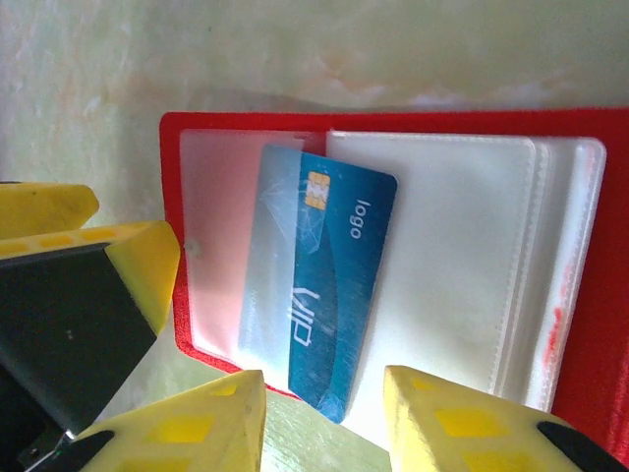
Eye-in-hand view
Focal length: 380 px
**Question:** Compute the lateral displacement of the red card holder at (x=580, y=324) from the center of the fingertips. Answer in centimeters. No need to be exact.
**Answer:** Right 6 cm

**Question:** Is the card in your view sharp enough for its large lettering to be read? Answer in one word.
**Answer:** Yes

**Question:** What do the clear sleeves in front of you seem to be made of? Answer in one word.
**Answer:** Plastic

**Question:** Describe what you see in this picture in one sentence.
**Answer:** A blue VIP card is partly tucked into a clear sleeve of an open red card holder on a pale greenish marbled surface, with yellow and black gripper fingers at the edges.

